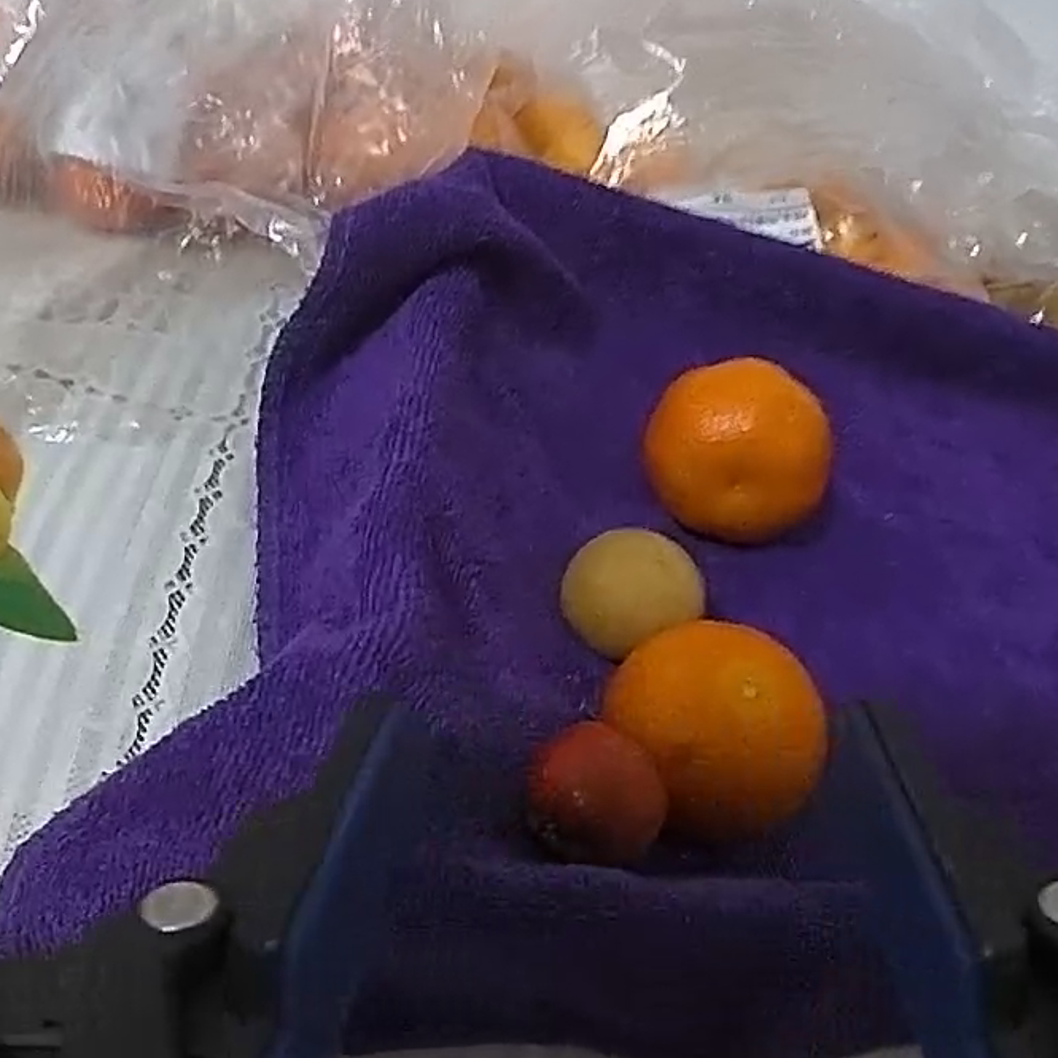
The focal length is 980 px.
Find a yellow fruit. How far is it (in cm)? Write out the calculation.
Pixel: (629, 586)
Opposite edges: (567, 618), (687, 556)
Size in pixels = √((687 - 567)² + (618 - 556)²) = 135 px
Actual size ≈ 2.6 cm
Distance from the camera = focal length · actual size / size in pixels = 980 · 2.6 / 135 = 18.9 cm
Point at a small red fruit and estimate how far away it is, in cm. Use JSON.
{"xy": [594, 788], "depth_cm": 14.0}
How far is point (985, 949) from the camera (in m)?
0.069
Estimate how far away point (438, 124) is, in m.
0.270
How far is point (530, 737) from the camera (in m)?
0.152
